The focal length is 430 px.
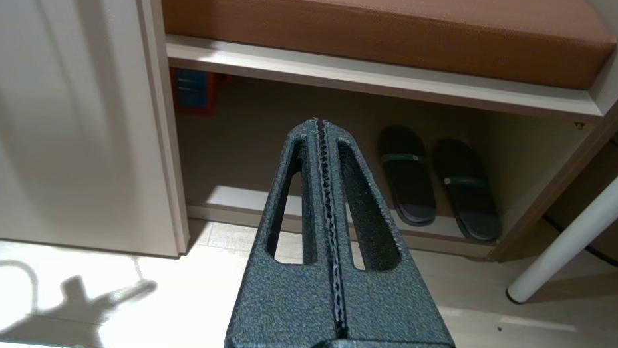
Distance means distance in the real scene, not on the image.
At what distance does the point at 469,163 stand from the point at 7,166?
0.929m

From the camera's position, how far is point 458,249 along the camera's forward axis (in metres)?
0.951

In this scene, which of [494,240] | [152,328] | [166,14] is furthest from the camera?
[494,240]

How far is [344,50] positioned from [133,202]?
441 millimetres

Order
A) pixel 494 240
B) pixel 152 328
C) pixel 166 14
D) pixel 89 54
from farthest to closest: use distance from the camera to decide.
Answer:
pixel 494 240
pixel 152 328
pixel 166 14
pixel 89 54

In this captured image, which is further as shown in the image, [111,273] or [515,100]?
[111,273]

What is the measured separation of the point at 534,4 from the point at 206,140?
712 millimetres

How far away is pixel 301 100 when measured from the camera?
44.83 inches

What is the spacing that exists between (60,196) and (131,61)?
34.5 cm

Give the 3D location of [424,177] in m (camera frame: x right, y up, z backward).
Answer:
(0.254, -0.009, -0.974)

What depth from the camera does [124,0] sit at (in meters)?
0.460

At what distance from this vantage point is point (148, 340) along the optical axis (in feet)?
2.450

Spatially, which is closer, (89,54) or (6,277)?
(89,54)

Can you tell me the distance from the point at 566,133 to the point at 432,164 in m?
0.338

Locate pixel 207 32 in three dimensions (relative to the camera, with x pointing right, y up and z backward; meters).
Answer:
(-0.159, 0.218, -0.645)

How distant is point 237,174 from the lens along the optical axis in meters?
0.968

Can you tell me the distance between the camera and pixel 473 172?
987mm

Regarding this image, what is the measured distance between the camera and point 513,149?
0.890 metres

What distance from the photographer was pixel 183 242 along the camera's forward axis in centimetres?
82.9

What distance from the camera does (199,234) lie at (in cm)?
90.4

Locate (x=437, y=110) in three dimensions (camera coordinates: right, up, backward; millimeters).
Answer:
(344, 173, -1180)

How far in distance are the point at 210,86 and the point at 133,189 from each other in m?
0.420

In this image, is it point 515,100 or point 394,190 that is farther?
point 394,190
